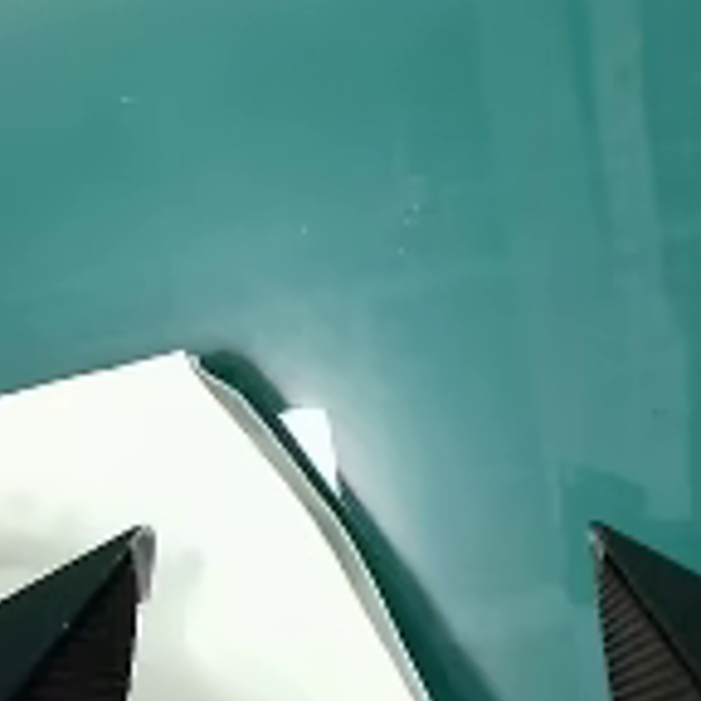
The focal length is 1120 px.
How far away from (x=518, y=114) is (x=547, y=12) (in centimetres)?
2.9

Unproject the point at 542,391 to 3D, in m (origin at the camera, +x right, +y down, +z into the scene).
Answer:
(0.054, 0.012, 0.315)

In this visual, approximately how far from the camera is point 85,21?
0.362 meters

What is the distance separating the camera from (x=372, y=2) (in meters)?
0.332

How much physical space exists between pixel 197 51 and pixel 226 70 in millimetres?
12

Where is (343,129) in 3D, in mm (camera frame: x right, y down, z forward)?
(-2, -66, 333)

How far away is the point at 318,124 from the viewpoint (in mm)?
335

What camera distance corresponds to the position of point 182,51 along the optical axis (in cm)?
35.1

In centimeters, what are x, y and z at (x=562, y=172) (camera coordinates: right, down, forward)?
(5.8, -4.9, 31.3)

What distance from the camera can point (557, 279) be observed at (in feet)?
1.033

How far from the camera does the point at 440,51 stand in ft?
1.064

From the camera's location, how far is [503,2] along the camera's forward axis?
0.319 metres

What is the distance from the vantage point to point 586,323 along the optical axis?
312mm

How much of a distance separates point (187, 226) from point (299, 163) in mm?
40

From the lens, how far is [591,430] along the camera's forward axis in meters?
0.310

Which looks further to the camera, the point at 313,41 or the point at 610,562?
the point at 313,41

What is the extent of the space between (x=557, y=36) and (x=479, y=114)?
0.096 feet

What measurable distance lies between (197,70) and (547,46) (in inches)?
4.25

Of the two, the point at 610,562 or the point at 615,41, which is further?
the point at 615,41

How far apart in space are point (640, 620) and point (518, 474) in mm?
173

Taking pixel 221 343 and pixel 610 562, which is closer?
pixel 610 562
